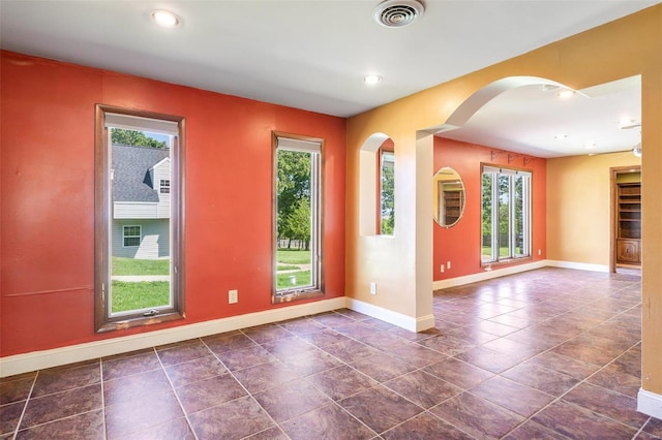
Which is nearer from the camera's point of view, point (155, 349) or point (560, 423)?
point (560, 423)

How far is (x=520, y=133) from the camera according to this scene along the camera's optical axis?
17.2ft

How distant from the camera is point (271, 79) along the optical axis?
3098 mm

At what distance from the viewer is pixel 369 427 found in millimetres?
1971

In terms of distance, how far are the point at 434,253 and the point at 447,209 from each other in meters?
0.83

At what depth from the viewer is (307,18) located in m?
2.12

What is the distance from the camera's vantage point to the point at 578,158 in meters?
7.39

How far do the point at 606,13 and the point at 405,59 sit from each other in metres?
1.24

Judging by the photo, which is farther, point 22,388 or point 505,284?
point 505,284

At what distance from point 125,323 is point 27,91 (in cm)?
201

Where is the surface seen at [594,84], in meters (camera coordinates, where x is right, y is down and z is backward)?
(1.68, -0.87, -2.19)

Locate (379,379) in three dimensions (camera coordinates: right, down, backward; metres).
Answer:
(0.35, 1.18, -2.53)

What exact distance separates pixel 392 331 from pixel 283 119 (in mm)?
2625

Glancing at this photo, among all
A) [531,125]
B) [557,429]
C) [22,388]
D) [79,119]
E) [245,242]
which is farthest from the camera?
[531,125]

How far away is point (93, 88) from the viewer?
288 cm

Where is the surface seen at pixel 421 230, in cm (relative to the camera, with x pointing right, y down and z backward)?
(95, 11, -361)

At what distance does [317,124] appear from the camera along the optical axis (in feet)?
13.8

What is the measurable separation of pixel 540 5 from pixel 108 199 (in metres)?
3.46

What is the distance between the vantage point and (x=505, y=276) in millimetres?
6633

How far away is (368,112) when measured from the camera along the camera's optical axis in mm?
4117

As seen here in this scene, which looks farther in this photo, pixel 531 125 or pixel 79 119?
pixel 531 125

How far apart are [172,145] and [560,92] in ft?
12.5

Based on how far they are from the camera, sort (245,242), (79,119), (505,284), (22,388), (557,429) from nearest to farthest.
(557,429) → (22,388) → (79,119) → (245,242) → (505,284)
